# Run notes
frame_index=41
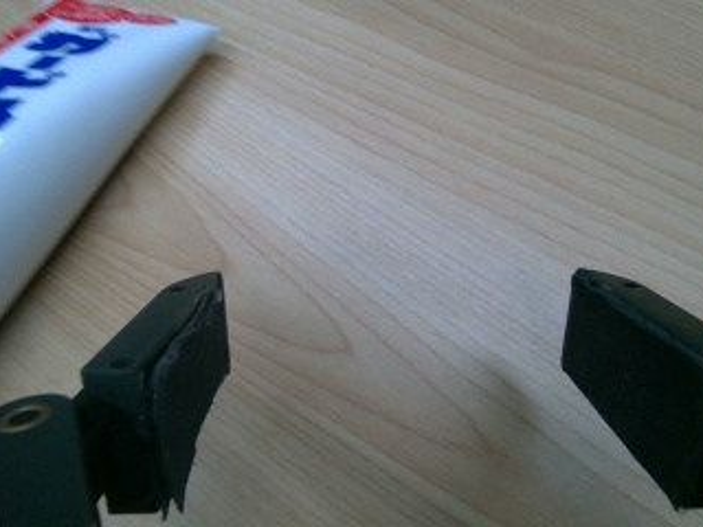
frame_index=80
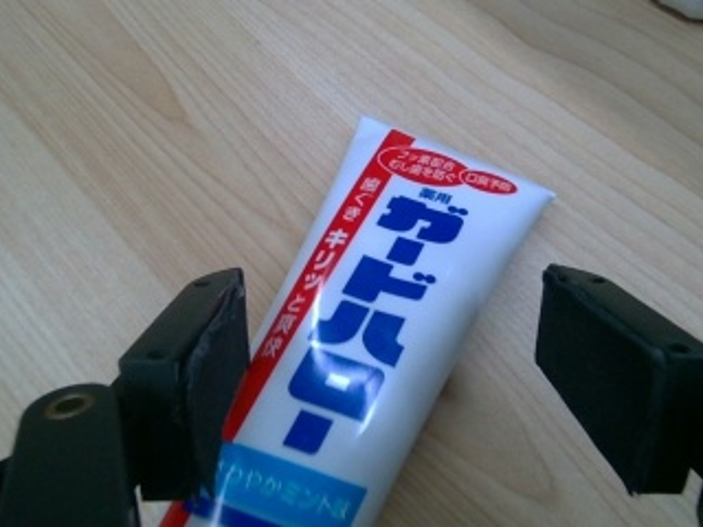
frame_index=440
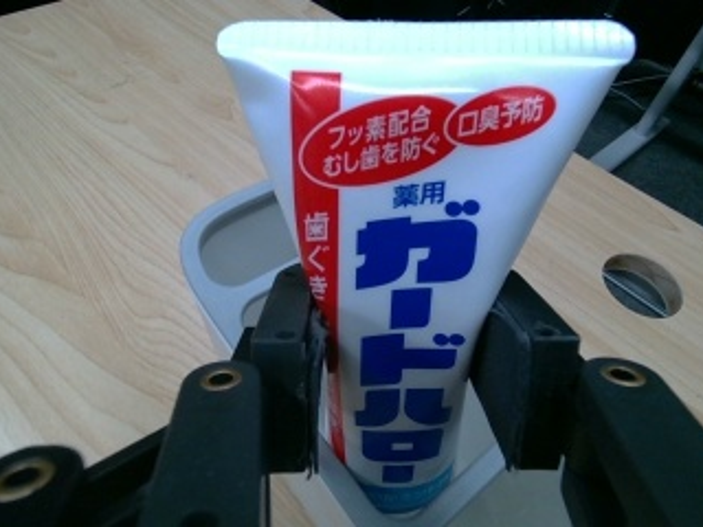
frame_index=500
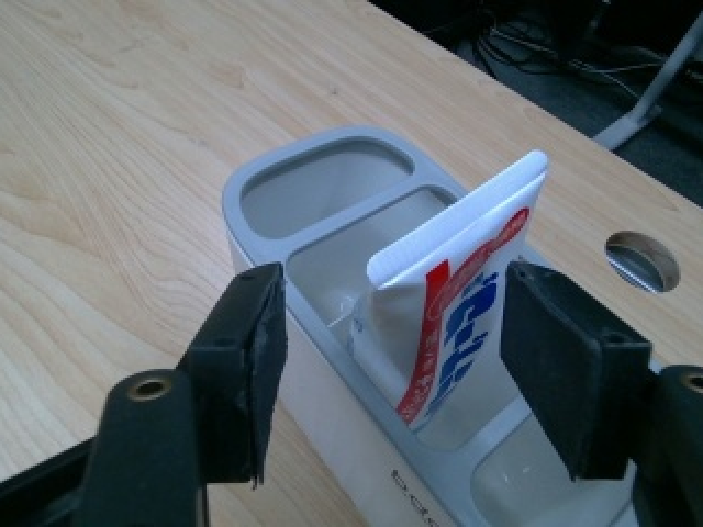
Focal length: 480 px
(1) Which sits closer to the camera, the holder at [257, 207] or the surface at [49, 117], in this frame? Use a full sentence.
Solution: Of the two, the holder at [257, 207] and the surface at [49, 117], the one nearest the camera is the holder at [257, 207].
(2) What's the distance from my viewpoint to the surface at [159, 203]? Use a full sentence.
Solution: Looking through the camera, the surface at [159, 203] is about 29.4 cm away.
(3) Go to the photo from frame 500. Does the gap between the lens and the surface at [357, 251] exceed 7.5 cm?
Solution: yes
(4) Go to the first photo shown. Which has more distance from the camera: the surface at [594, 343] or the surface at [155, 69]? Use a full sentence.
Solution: Seen from the camera, of the surface at [155, 69] and the surface at [594, 343] the further one is the surface at [155, 69].
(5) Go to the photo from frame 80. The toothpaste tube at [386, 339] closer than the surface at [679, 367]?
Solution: no
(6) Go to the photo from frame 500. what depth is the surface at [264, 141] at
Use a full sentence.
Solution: From where the picture was taken, the surface at [264, 141] is about 33.6 cm away.
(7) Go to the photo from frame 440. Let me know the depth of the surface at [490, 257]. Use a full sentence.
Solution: Measured from the camera, the surface at [490, 257] is 7.4 cm away.
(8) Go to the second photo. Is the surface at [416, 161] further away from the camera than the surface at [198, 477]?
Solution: yes
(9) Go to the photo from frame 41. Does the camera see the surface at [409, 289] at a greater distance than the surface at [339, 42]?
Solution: no
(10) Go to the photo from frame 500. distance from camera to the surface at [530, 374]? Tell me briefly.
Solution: The camera depth at the surface at [530, 374] is 9.0 cm.
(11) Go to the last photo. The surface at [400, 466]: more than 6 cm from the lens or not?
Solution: yes
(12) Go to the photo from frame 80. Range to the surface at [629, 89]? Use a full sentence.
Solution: The distance from the camera to the surface at [629, 89] is 16.0 cm.
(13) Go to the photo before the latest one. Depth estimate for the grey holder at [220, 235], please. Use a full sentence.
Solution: Relative to the camera, the grey holder at [220, 235] sits at a depth of 16.1 cm.
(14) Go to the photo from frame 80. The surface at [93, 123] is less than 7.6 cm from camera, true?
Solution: no
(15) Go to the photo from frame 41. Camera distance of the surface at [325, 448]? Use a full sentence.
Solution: Along the camera's viewing axis, the surface at [325, 448] is 10.9 cm out.
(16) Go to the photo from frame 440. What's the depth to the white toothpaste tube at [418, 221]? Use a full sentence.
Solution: Seen from the camera, the white toothpaste tube at [418, 221] lies at a depth of 7.0 cm.
